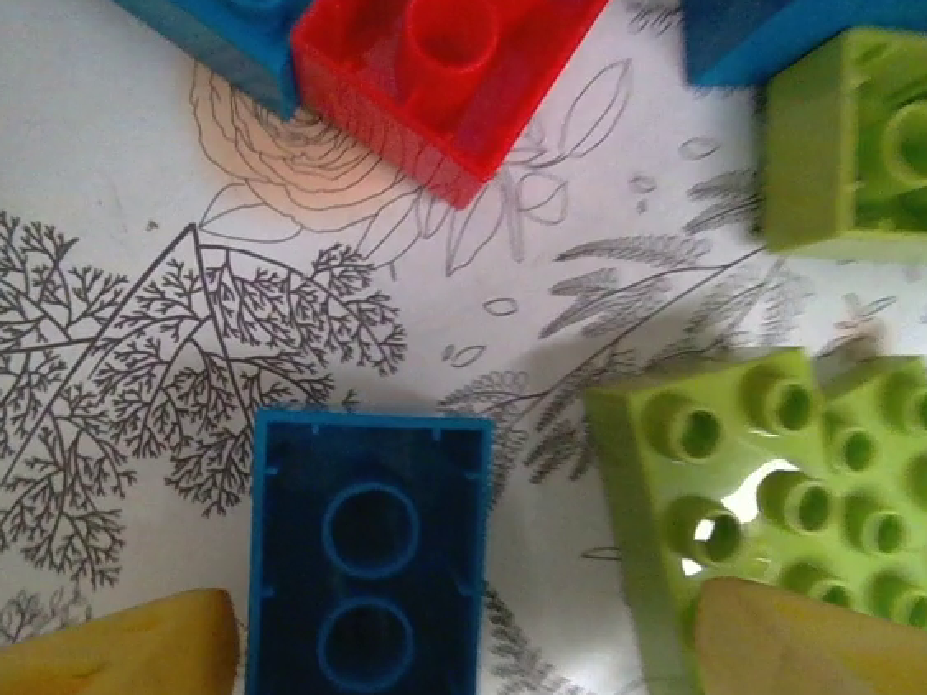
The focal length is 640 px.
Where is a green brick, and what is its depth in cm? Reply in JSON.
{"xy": [870, 117], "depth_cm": 10.3}
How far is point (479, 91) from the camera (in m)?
0.094
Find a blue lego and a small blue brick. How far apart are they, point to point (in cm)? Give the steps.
Blue lego: pixel (372, 653), depth ≈ 9.3 cm
Small blue brick: pixel (234, 27), depth ≈ 8.4 cm
Gap in the image plane ≈ 8.8 cm
Depth gap = 9.3 - 8.4 = 0.9 cm
Total distance = sqrt(gap in the image plane^2 + depth gap^2) = sqrt(8.8^2 + 0.9^2) = 8.8 cm
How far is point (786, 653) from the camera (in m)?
0.069
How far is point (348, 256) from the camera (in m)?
0.107
